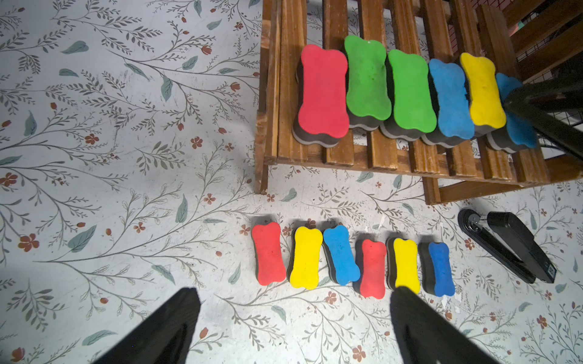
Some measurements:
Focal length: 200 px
narrower than 6 cm, the yellow eraser @ <308, 238>? True or false? True.
